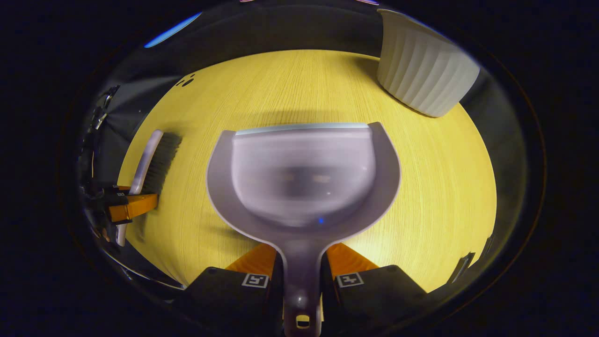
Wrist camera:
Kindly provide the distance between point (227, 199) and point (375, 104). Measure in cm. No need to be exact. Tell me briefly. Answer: Measured in 3D, the distance from point (227, 199) to point (375, 104) is 27 cm.
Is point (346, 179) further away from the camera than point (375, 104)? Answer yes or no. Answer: no
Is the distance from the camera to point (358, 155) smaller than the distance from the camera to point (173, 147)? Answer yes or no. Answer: yes
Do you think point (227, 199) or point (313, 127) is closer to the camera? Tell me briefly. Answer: Looking at point (227, 199) and point (313, 127), what sits nearer the lens is point (227, 199).
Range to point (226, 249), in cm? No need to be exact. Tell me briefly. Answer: Relative to the camera, point (226, 249) sits at a depth of 14 cm.
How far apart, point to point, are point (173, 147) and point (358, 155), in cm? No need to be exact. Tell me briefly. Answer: Straight-line distance, point (173, 147) to point (358, 155): 29 cm.
